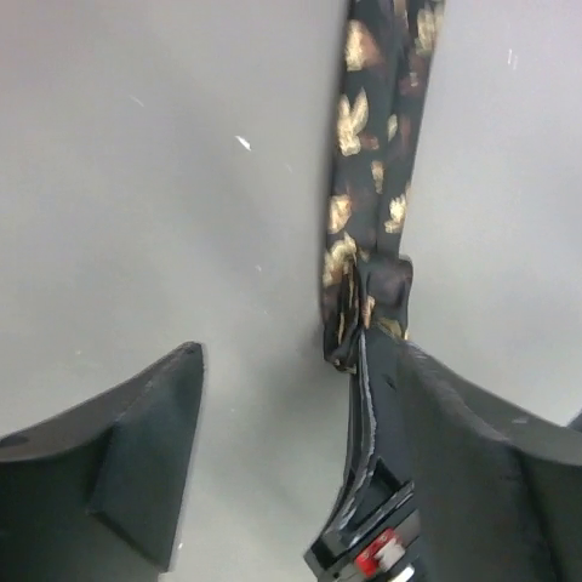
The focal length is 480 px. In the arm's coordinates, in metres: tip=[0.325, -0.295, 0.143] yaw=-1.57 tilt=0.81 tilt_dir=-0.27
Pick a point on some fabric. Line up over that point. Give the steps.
Fabric: pixel (389, 33)
Where the gripper would land: (240, 303)
Offset right in the picture ≈ 0.084 m
Offset up in the picture ≈ 0.152 m
Picture right, in the arm's axes = (cos(yaw), sin(yaw)) = (cos(-1.57), sin(-1.57)) = (0.001, -1.000)
Picture up, in the arm's axes = (-sin(yaw), cos(yaw)) = (1.000, 0.001)
Move = offset right × picture right + offset up × picture up = 0.084 × (0.001, -1.000) + 0.152 × (1.000, 0.001) = (0.152, -0.084) m
New position = tip + move = (0.325, -0.295) + (0.152, -0.084) = (0.477, -0.379) m
Distance to move = √(0.152² + (-0.084)²) = 0.174 m
Lined up already (within 0.02 m)? 0.174 ≥ 0.02, so no
